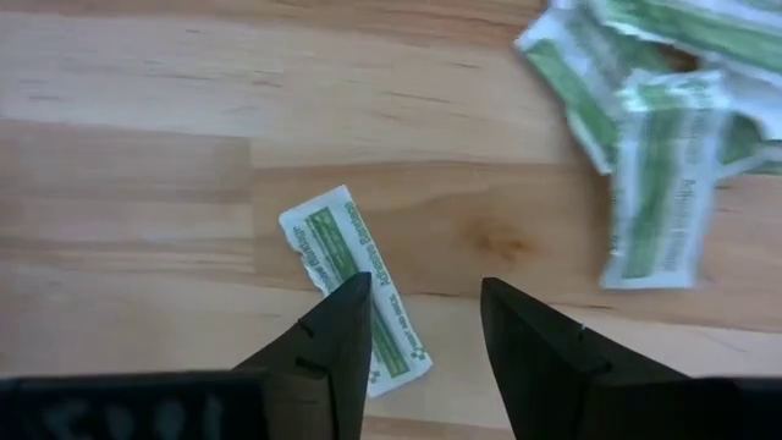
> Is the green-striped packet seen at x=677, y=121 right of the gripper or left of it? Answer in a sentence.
The green-striped packet seen at x=677, y=121 lies to the gripper's right.
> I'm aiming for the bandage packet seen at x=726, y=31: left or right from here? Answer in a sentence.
To center on the bandage packet seen at x=726, y=31, the arm must translate right.
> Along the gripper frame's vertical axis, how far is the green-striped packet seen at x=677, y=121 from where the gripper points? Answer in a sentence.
In the eye-in-hand camera, the up/down gap between the gripper's aim and the green-striped packet seen at x=677, y=121 is 1.8 inches up.
